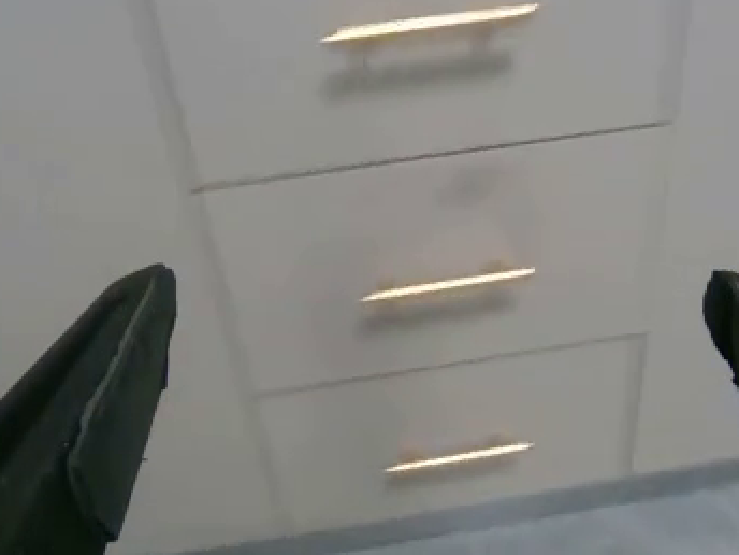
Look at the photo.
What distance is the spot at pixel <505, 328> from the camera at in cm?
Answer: 74.2 cm.
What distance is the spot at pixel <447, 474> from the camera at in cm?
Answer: 86.5 cm.
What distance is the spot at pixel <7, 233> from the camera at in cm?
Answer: 61.5 cm.
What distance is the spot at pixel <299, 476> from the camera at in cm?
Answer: 82.4 cm.
